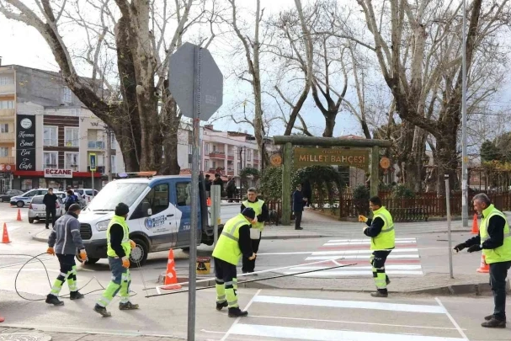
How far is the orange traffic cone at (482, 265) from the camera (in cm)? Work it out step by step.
Edges: (483, 255), (477, 272)
True size ≈ 38.1 cm
Size in the image = √((483 - 477)² + (272 - 255)²) = 18 px
Focal length ≈ 590 px
Distance from the camera = focal length × true size / size in the image = 590 × 38.1 / 18 = 1248.8 cm
